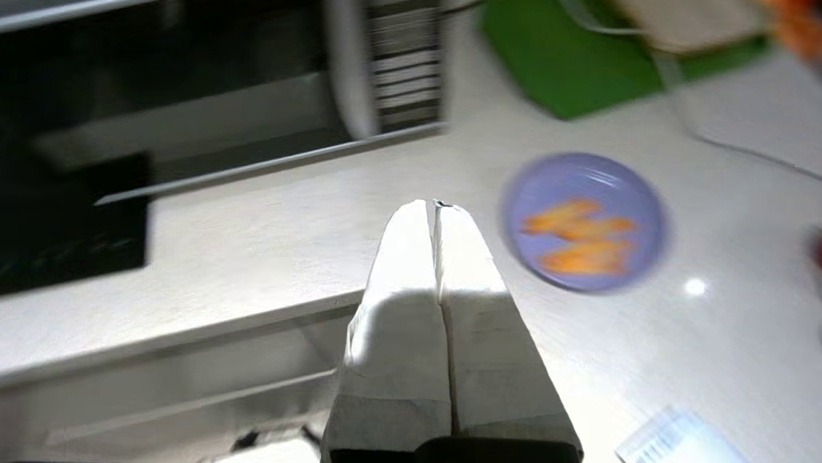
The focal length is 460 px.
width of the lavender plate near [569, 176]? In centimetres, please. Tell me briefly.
About 20.1 cm across.

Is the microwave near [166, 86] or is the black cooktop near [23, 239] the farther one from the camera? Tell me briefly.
The black cooktop is the more distant one.

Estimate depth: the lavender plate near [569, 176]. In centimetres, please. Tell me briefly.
Roughly 62.9 cm from the viewpoint.

